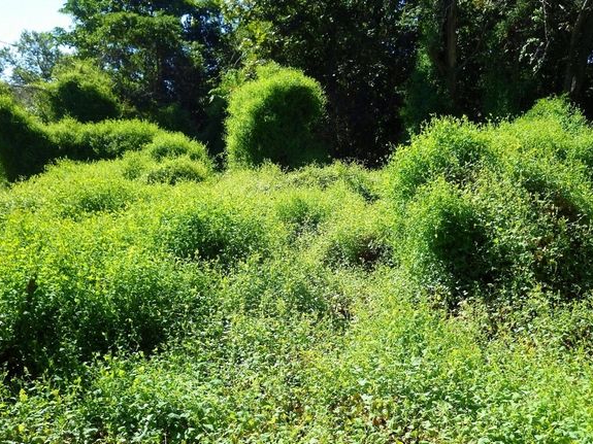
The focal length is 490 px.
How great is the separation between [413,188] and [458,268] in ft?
5.45

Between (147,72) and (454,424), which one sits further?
(147,72)

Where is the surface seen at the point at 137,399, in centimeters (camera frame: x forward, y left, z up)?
(378, 122, -137)

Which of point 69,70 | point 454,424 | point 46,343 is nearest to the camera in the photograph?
point 454,424

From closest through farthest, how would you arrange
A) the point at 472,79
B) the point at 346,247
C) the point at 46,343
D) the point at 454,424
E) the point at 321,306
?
the point at 454,424 → the point at 46,343 → the point at 321,306 → the point at 346,247 → the point at 472,79

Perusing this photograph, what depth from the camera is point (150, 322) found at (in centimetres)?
531

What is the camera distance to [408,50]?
1836 centimetres

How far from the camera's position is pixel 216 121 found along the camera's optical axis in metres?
24.1

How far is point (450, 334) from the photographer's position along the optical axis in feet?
14.8

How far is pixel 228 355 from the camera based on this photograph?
4656 mm

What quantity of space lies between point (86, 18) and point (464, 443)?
104ft

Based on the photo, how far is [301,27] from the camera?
1777 centimetres

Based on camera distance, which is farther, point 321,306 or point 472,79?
point 472,79

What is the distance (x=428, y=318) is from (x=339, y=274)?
2057 millimetres

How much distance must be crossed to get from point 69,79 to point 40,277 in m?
19.4

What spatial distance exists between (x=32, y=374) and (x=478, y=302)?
15.4 feet

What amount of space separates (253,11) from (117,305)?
14773 millimetres

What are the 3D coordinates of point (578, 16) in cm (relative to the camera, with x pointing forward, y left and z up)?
(1296, -760, 554)

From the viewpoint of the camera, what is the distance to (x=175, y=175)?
14.1m

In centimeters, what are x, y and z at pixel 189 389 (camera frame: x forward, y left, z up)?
(391, 85, -134)

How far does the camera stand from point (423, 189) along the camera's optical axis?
6782 millimetres

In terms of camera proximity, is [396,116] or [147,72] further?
[147,72]

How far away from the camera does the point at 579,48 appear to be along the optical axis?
13.6m
